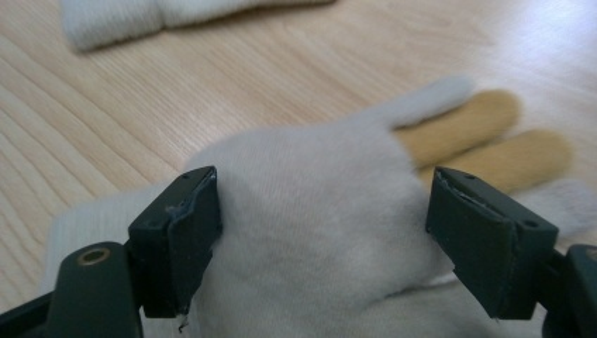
For this image, determine the depth of the surface at [224, 30].

The depth is 0.178 m.

For this image, determine the depth of the surface at [278, 209].

Estimated at 0.090 m.

Tell me how far into the scene the surface at [331, 189] sits, measured from the camera.

Estimated at 0.093 m.

